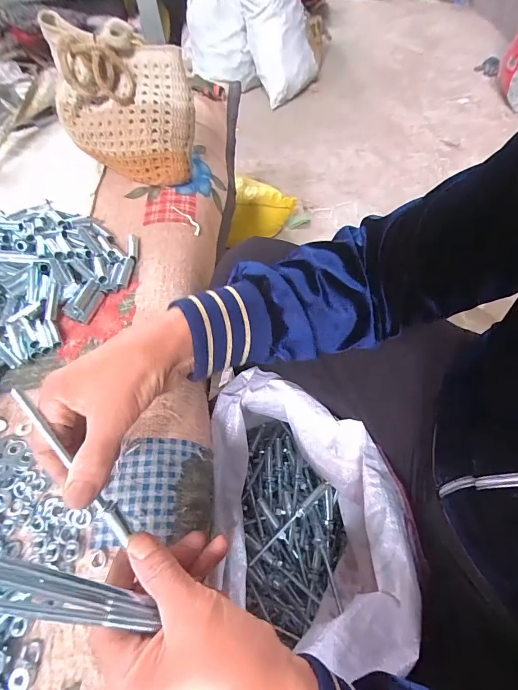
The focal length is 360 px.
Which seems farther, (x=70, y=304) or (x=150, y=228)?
(x=150, y=228)

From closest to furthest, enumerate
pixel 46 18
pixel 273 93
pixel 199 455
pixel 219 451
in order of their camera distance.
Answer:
1. pixel 199 455
2. pixel 219 451
3. pixel 46 18
4. pixel 273 93

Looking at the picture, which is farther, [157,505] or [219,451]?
[219,451]

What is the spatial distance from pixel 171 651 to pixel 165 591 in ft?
0.089

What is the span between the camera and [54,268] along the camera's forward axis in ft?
1.423

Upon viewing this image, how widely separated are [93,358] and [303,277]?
17.1 centimetres

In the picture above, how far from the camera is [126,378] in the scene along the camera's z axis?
22.9cm

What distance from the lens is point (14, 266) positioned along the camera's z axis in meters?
0.436

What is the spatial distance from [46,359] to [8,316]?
7.6 cm

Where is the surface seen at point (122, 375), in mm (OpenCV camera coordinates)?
(-87, 20, 229)

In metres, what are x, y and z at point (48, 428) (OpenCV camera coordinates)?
(-0.136, 0.055, 0.233)

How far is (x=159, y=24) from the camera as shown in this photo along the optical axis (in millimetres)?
1912

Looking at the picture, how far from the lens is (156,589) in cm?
19.6

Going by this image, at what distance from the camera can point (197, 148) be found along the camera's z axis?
0.624 metres

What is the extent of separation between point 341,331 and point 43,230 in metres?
0.403

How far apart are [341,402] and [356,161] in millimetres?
1426

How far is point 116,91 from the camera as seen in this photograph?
0.509 metres

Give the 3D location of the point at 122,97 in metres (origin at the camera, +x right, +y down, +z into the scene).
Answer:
(-0.184, -0.332, 0.500)

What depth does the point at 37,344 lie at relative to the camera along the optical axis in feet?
1.260

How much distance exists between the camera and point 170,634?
0.180 meters

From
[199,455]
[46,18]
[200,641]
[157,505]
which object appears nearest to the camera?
[200,641]

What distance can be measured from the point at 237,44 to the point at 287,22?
0.274 m

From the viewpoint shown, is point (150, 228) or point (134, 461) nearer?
point (134, 461)
